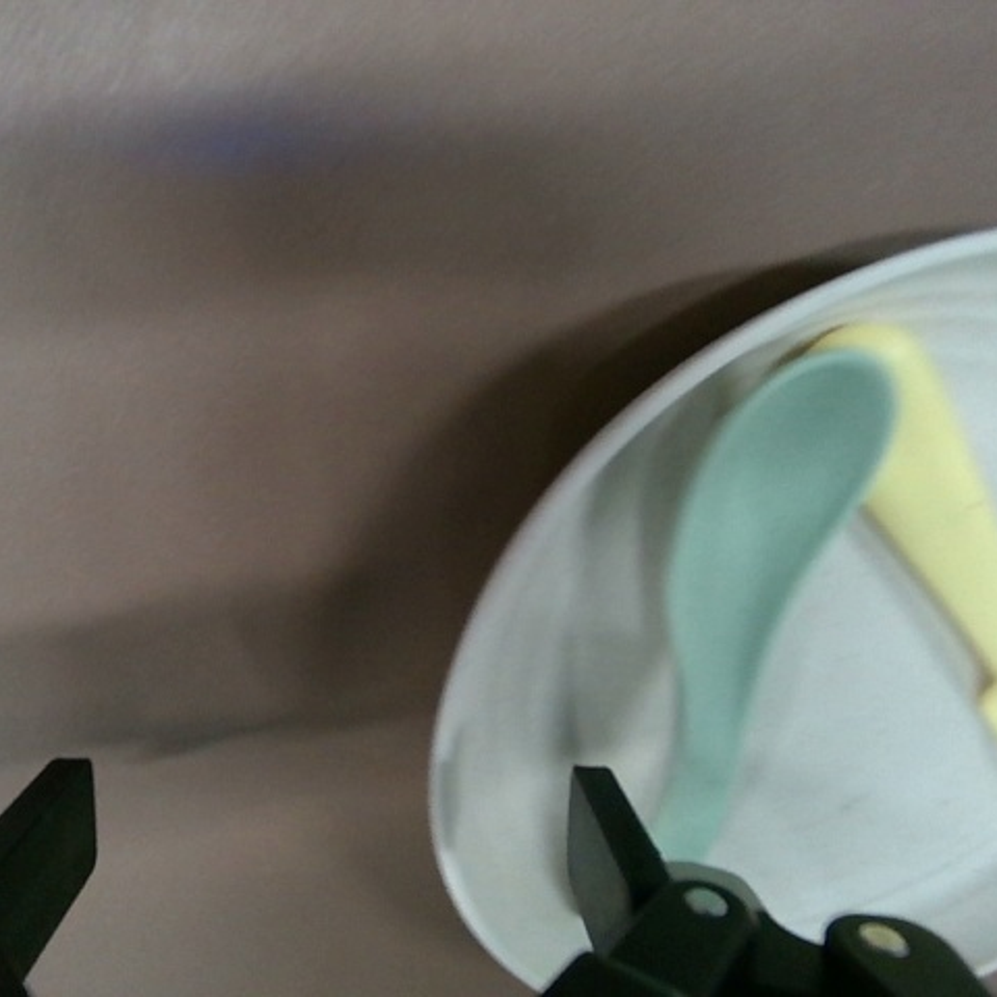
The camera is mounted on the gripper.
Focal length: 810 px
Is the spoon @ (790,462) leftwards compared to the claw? no
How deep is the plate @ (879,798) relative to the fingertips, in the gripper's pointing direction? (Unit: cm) about 4.2 centimeters
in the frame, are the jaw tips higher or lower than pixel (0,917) higher
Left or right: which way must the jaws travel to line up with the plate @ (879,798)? right
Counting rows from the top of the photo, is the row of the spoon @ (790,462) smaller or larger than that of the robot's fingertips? smaller
